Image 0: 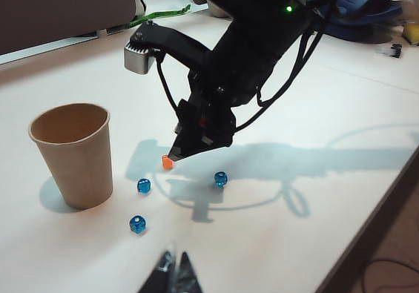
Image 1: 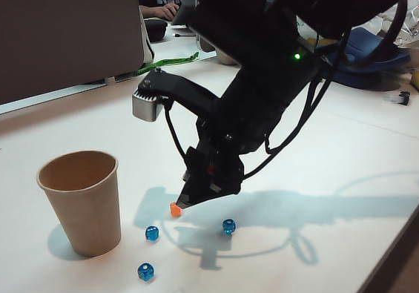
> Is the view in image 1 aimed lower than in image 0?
No.
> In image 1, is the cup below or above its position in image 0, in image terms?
Below.
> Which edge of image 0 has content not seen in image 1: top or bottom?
Bottom.
